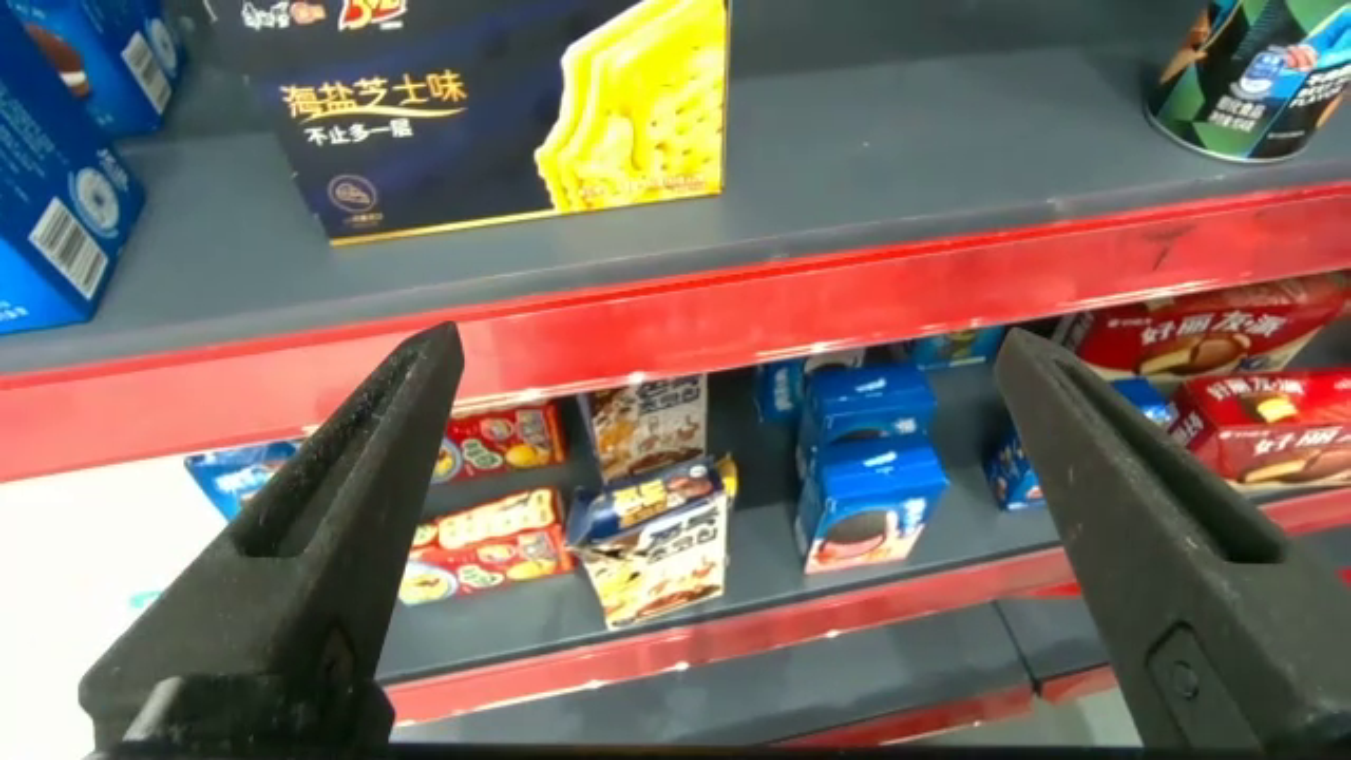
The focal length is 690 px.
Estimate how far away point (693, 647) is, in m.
0.581
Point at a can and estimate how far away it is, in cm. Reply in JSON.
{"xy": [1246, 98], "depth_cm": 28.5}
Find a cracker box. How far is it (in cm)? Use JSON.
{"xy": [471, 112], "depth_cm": 24.4}
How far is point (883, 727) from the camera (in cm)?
88.9
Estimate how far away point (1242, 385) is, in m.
0.578
